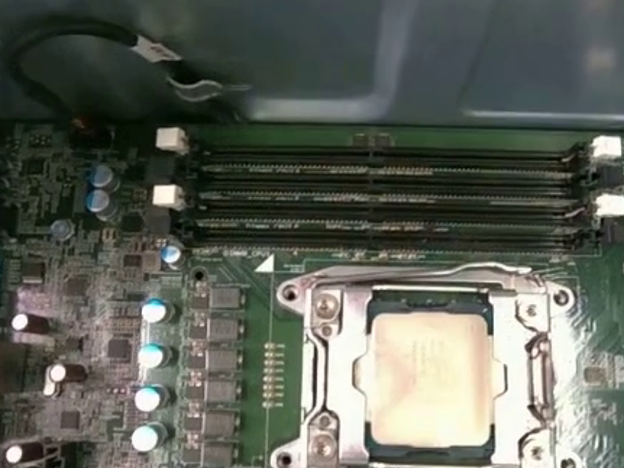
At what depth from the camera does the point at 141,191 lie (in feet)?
0.69

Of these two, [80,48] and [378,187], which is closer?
[80,48]

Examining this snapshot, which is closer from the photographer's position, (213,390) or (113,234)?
(213,390)

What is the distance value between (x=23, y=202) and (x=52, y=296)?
37 millimetres

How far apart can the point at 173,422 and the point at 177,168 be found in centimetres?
8.4

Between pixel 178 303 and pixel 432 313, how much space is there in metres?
0.09

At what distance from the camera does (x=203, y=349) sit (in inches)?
7.67

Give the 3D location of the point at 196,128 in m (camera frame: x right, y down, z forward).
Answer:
(-0.042, -0.038, 0.214)

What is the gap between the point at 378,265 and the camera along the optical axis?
199 mm

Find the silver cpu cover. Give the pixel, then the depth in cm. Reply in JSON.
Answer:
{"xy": [332, 375], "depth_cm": 18.7}

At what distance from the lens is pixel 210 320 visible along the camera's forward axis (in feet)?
0.63

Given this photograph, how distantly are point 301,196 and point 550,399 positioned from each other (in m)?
0.11

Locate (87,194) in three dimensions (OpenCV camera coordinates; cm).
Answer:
(-8.0, -1.4, 21.0)

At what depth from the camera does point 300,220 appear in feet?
0.67

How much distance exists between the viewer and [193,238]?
0.20 metres

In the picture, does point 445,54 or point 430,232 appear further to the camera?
point 430,232

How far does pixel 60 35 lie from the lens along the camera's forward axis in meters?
0.16

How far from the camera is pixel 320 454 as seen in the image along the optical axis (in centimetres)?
18.1
